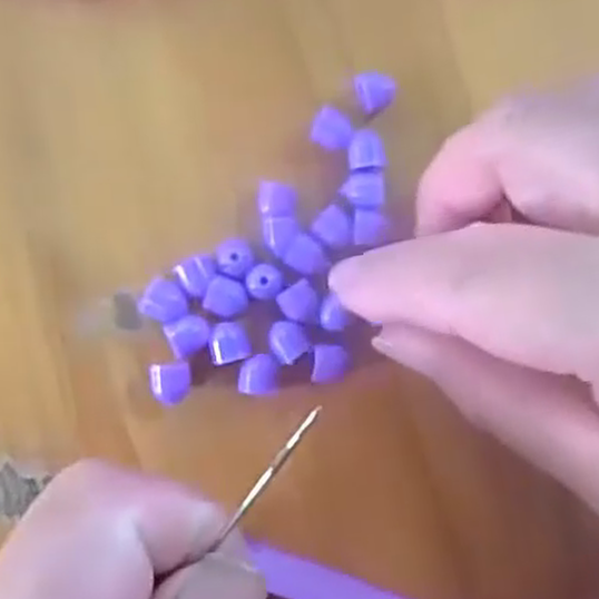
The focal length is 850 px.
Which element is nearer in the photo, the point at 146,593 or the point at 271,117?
the point at 146,593

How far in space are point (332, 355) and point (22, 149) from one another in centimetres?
8.1

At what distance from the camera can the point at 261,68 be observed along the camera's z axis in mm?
195

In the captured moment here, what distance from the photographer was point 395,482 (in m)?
0.19

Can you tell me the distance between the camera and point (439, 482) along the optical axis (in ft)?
0.64

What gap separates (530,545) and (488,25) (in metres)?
0.12

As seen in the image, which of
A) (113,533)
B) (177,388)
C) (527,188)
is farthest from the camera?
(177,388)

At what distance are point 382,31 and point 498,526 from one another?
0.12 meters

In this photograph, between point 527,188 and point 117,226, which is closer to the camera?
point 527,188

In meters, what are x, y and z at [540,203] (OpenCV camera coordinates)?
(0.043, -0.017, 0.150)

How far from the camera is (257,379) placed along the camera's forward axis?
18.6cm

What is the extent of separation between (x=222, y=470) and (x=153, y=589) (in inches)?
2.06

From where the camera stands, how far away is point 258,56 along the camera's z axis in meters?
0.20

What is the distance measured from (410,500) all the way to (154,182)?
0.302 ft

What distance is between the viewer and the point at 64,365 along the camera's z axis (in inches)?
7.47

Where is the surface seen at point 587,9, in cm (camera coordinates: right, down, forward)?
(6.9, -7.0, 19.8)

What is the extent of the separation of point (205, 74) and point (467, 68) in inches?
2.41

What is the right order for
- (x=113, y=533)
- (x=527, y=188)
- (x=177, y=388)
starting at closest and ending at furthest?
(x=113, y=533) → (x=527, y=188) → (x=177, y=388)

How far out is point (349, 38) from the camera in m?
0.20

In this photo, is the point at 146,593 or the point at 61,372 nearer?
the point at 146,593

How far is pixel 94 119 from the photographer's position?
0.626 ft

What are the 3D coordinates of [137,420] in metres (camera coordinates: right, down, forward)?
(-0.035, 0.026, 0.191)

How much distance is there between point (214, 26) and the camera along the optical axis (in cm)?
19.4
